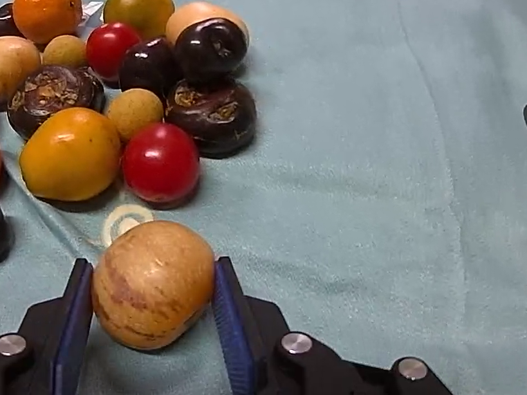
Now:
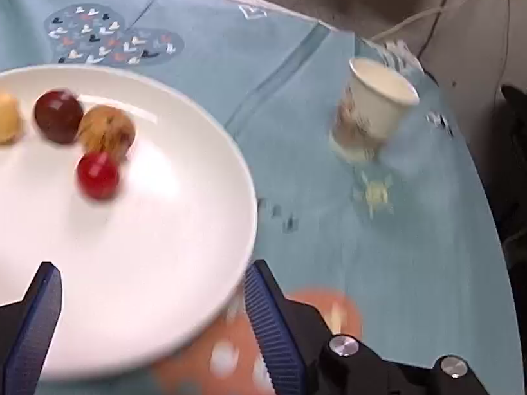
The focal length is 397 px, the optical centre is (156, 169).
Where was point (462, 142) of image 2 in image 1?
out of view
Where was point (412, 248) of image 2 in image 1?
out of view
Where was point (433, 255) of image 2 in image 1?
out of view
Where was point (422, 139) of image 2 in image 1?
out of view
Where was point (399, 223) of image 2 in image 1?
out of view
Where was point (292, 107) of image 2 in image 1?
out of view
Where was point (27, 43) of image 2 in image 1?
out of view
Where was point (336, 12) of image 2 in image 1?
out of view
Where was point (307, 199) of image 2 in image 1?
out of view
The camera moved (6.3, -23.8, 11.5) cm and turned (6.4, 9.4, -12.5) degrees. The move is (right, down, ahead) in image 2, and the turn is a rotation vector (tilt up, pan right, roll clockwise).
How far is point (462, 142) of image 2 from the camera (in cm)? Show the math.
Match in image 1: out of view, so can't triangulate
Estimated depth: about 39.7 cm
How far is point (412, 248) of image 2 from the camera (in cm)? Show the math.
Match in image 1: out of view, so can't triangulate
Estimated depth: about 27.1 cm
